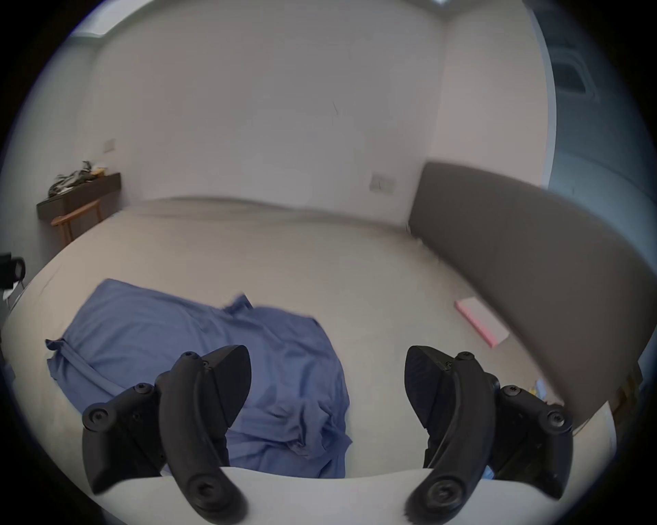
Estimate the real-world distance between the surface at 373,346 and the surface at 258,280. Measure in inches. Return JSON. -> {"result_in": 13.6}
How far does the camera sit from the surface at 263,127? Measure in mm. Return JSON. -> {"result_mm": 912}
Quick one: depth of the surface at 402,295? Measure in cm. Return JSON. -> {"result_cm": 58.0}
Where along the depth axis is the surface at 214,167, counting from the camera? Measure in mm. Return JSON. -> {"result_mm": 982}
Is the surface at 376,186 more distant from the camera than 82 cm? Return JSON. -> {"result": true}
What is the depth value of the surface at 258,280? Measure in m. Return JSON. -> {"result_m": 0.513}
